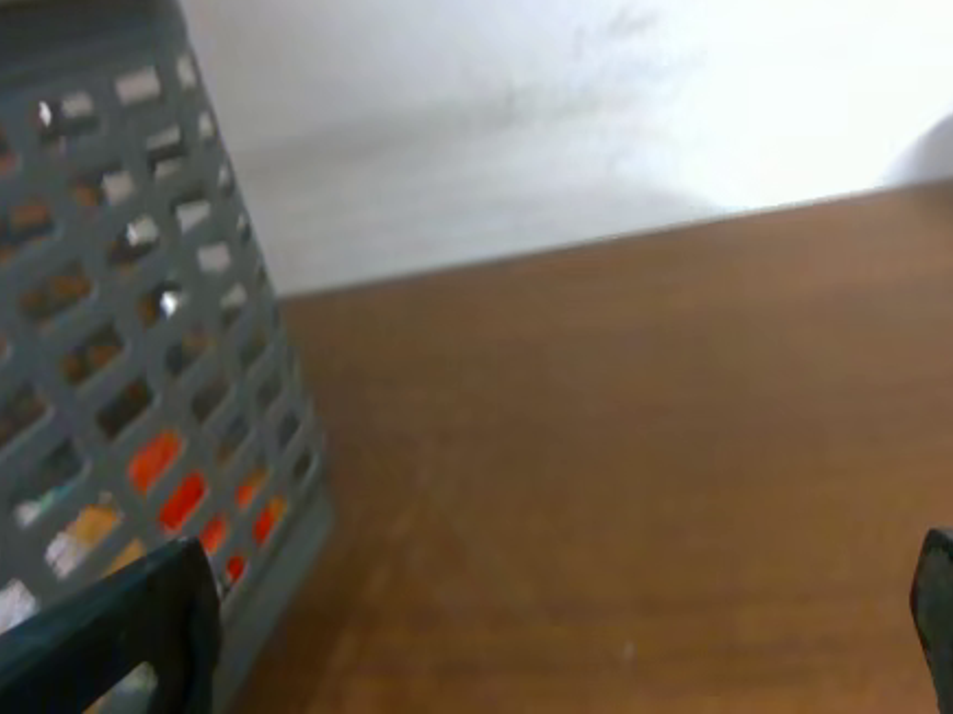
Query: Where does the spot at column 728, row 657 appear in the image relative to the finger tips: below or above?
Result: below
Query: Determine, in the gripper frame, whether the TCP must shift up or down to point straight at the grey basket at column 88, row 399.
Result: down
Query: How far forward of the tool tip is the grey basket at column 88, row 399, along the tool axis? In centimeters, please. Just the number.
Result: 12.9
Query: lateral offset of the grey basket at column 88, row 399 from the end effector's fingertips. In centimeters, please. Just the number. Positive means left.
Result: 16.0
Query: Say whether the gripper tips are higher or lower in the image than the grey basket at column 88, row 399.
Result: lower
